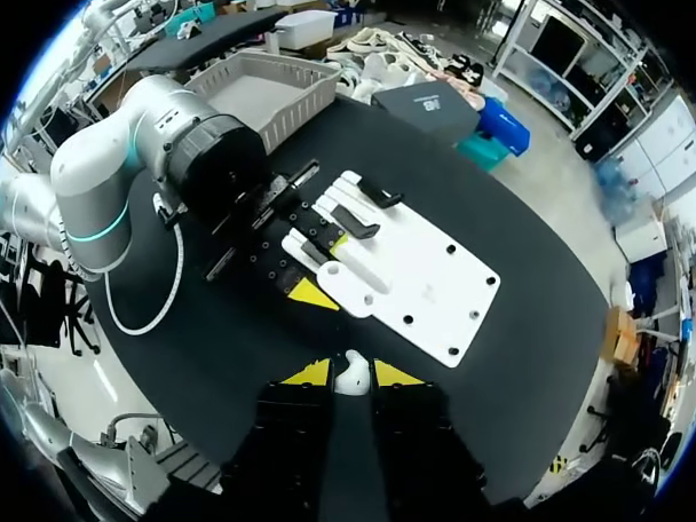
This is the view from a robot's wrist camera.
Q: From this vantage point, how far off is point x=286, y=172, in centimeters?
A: around 37.3 centimeters
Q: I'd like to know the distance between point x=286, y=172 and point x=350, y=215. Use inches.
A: around 5.8 inches
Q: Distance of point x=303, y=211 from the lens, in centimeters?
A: around 18.9 centimeters
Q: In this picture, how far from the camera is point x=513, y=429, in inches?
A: around 10.2 inches
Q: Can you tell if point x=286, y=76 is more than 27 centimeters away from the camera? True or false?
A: true
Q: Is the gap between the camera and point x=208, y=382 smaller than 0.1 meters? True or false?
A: false
